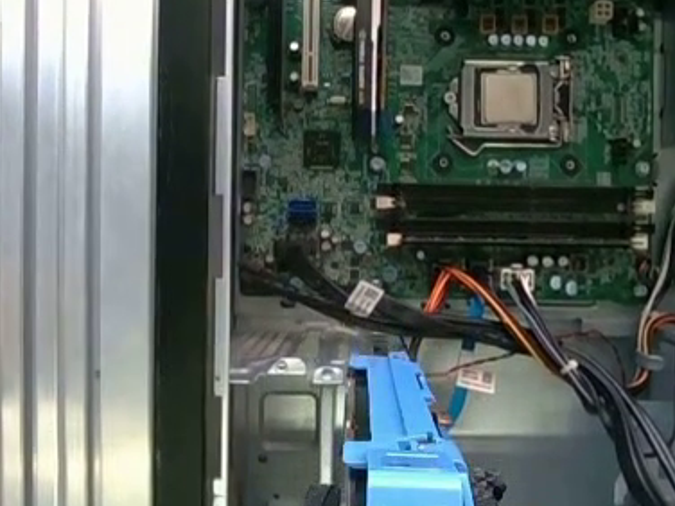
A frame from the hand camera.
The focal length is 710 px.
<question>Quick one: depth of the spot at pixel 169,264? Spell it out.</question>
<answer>twenty-six centimetres</answer>
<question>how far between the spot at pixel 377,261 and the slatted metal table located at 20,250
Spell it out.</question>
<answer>twenty-two centimetres</answer>
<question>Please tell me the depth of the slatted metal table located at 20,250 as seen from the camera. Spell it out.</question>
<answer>forty-four centimetres</answer>
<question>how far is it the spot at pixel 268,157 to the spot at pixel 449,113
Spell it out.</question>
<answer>eleven centimetres</answer>
